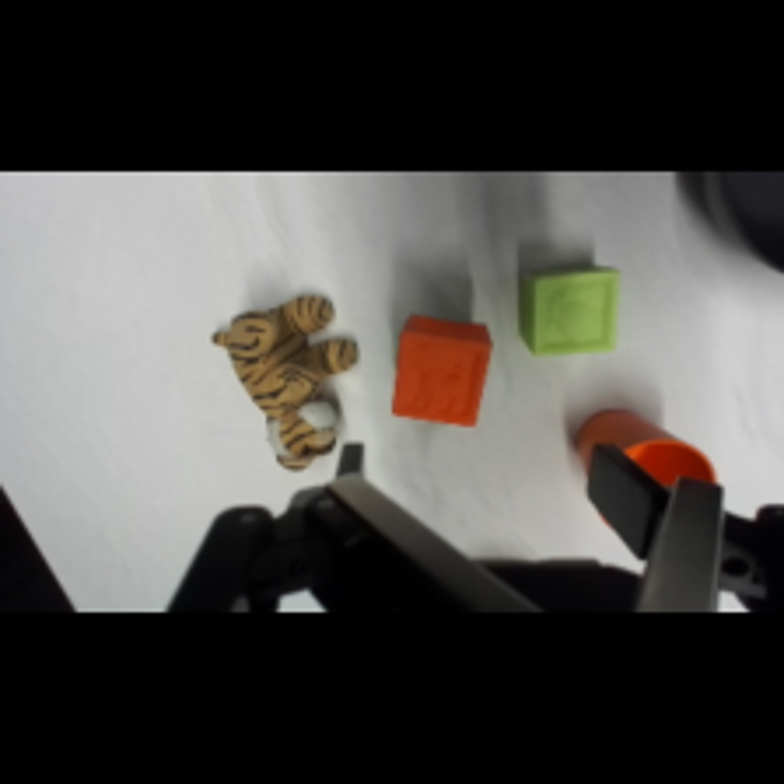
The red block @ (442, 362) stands sixty-two millimetres high.
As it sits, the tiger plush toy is seventy-five millimetres tall.
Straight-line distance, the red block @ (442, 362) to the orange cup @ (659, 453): one hundred ninety-five millimetres.
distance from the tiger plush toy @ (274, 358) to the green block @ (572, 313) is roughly two hundred fourteen millimetres
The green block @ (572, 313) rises forty-nine millimetres from the work surface.
